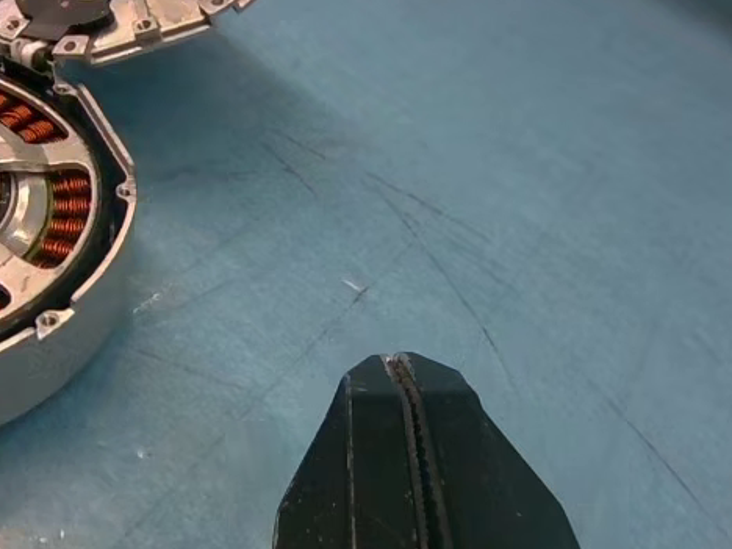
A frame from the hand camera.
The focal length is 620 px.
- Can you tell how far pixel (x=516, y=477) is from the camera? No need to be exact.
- It's about 7 centimetres away.
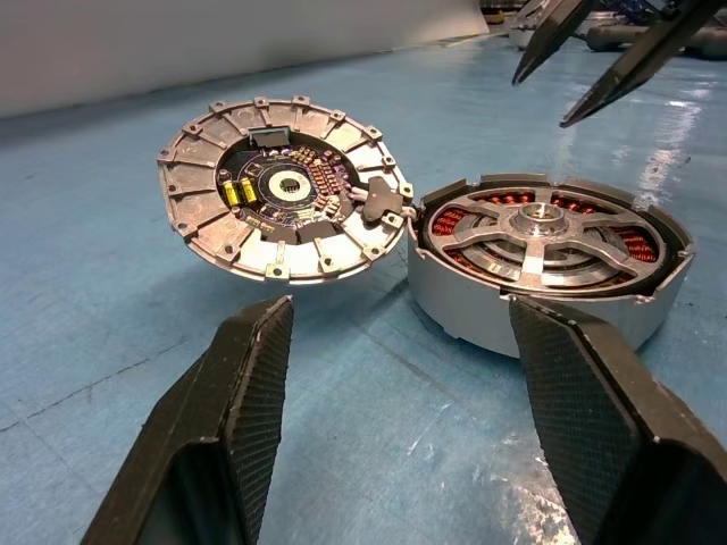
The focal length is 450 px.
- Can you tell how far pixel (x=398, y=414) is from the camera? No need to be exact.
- It's about 13 centimetres away.
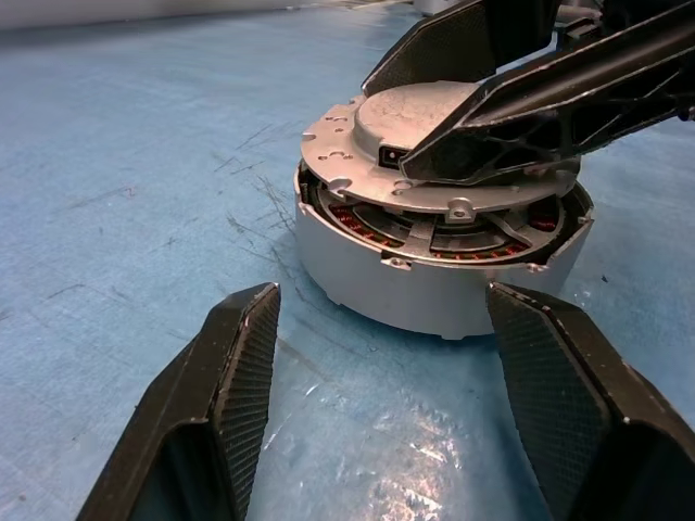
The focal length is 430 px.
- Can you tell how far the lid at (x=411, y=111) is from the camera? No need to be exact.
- It's about 13 centimetres away.
